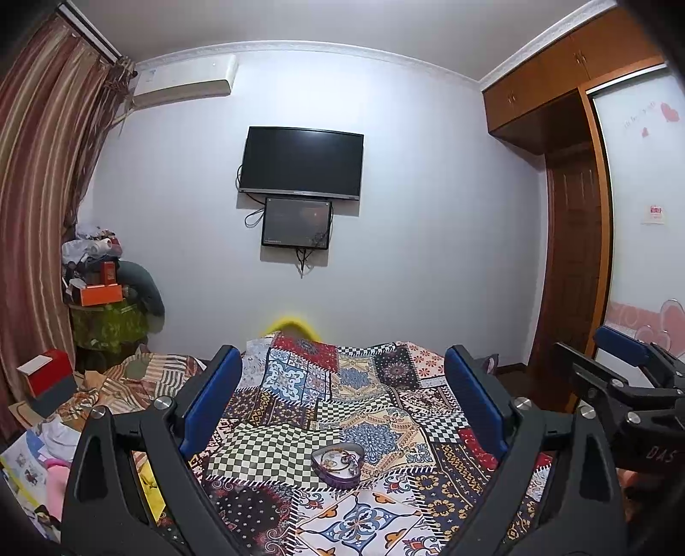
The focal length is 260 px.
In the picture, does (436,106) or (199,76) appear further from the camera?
(436,106)

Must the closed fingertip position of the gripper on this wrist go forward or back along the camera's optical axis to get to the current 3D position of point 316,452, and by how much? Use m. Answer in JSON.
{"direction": "forward", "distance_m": 0.275}

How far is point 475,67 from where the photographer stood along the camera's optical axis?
1.406 metres

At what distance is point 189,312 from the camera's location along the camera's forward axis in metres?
1.499

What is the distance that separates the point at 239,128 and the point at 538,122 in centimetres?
208.6

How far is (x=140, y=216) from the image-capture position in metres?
1.372

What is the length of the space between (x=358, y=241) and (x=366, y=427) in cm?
123.2

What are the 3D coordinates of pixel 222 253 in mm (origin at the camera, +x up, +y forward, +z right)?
(135, 1501, -747)

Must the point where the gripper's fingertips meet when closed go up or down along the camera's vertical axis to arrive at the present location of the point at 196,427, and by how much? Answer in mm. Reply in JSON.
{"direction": "down", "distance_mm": 21}

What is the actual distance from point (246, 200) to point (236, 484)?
4.880 ft

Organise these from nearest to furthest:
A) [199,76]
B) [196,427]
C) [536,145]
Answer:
[196,427] → [199,76] → [536,145]

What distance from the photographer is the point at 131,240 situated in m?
1.373

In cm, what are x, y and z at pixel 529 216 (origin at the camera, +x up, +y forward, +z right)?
(51.3, 181.2, 160.4)

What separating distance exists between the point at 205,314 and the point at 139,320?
47.8 cm

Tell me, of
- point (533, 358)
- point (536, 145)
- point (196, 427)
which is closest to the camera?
point (196, 427)

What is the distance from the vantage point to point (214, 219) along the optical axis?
1.471m

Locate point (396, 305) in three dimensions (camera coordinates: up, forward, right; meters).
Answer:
(-0.193, 1.701, 0.346)

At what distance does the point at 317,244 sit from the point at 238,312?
2.155 feet

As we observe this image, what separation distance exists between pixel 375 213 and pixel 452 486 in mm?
1510

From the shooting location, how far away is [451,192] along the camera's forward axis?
1.678 m

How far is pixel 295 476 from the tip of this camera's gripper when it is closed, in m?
0.408

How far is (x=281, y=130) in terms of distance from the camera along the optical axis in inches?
55.32

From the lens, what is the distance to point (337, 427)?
54.3 centimetres

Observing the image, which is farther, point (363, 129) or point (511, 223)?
point (511, 223)

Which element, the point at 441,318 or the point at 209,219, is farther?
the point at 441,318

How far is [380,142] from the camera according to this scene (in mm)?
1570

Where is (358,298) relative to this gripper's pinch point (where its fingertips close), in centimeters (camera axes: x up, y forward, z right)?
(-11.0, 152.8, 9.8)
